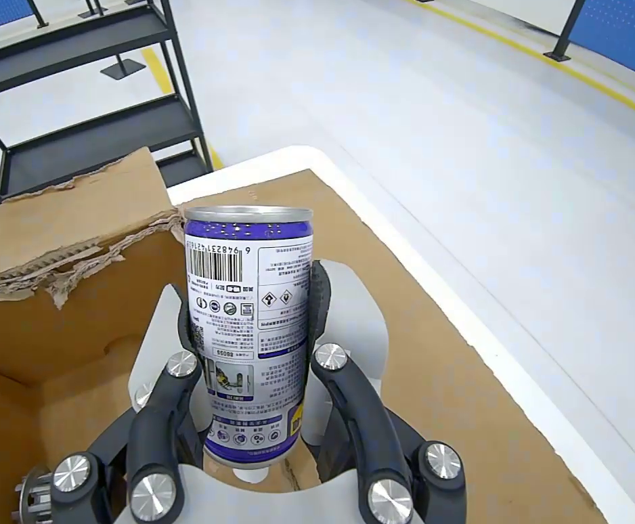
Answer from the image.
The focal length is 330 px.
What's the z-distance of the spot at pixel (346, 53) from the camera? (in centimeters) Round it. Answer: 234 cm
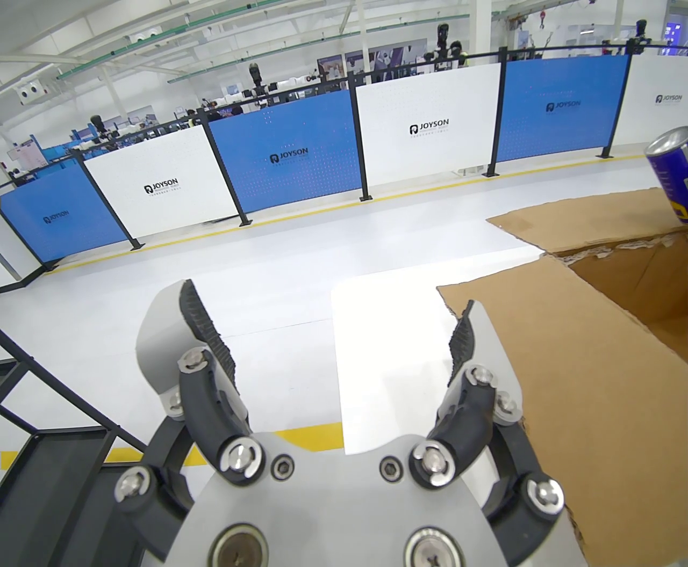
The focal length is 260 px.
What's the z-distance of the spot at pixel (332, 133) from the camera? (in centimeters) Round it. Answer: 250 cm
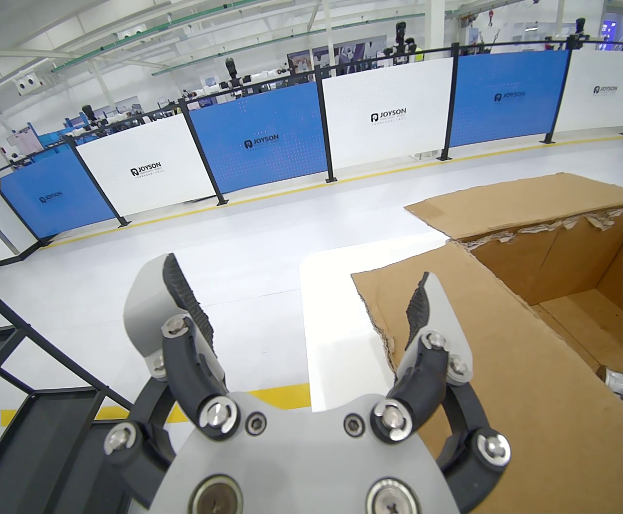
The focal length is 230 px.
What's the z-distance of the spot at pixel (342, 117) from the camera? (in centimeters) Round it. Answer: 250 cm
